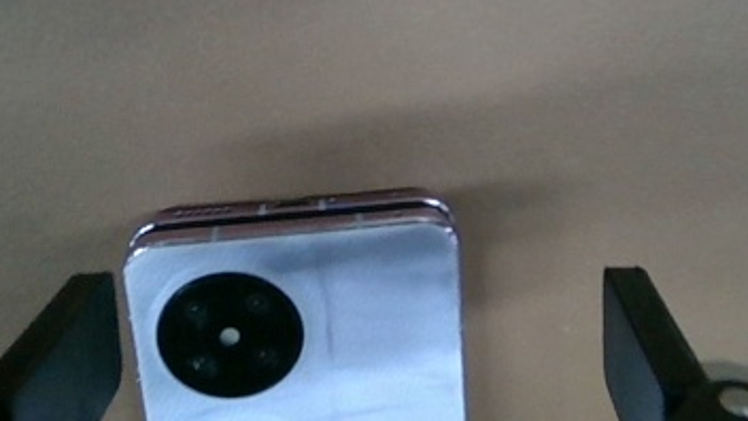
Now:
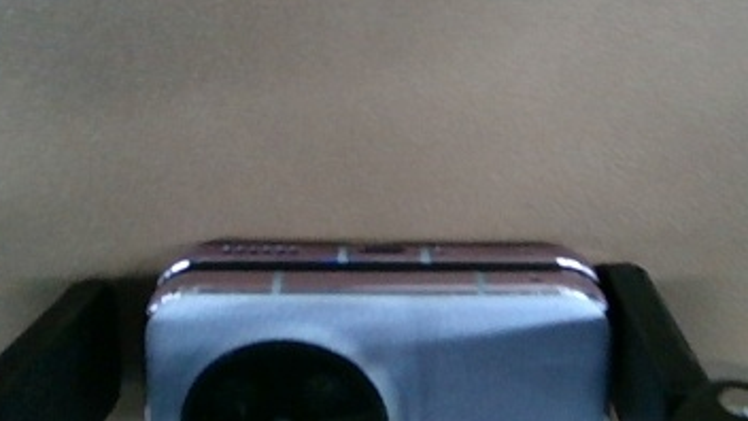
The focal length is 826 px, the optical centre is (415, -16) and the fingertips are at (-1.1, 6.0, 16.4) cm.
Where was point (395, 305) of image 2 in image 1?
[299, 241]
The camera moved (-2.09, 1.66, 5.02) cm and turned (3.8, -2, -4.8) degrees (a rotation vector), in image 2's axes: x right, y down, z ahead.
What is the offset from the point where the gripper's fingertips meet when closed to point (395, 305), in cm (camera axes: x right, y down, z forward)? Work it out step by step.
Match in image 1: (299, 241)
Lens distortion: small
Corrected for the turn = (299, 241) rotated by (-3.8, 2, 4.8) degrees = (302, 291)
Disparity in x = 302 - 395 = -93 px
Pixels from centre = 302 - 415 = -113 px
Depth = (focal length × move right - pixels from centre × move ahead) / disparity = (826 × (-2.09) - (-113) × 5.02) / (-93) = (-1726.34 - (-567.26)) / (-93) = -1159.08 / (-93) = 12.5 cm
Right of the camera = (x - centre x) × depth / focal length = (395 - 415) × 12.5 / 826 = -0.3 cm
Down from the camera = (y - centre y) × depth / focal length = (305 - (-16)) × 12.5 / 826 = 4.9 cm
From the fingertips = (right, down, depth) - fingertips = (-0.3, 4.9, 12.5) - (-1.1, 6.0, 16.4) = (0.8, -1.1, -3.9) cm
Between the fingers? maybe
